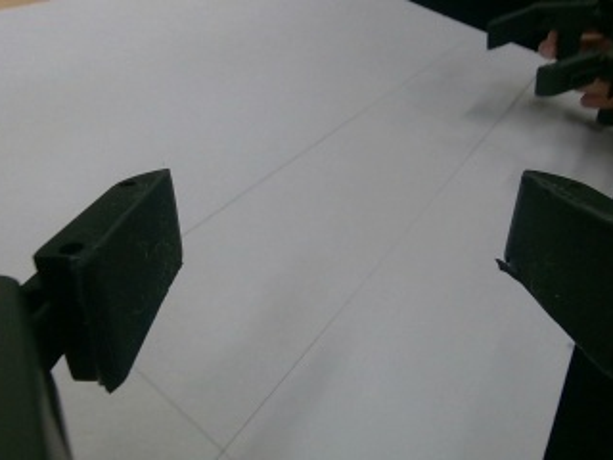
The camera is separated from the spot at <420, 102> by 376 millimeters.
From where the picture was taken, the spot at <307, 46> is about 412 millimeters away.
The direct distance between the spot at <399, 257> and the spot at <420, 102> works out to 195 millimeters.
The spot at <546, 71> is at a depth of 290 millimeters.
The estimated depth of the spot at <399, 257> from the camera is 242 millimeters.
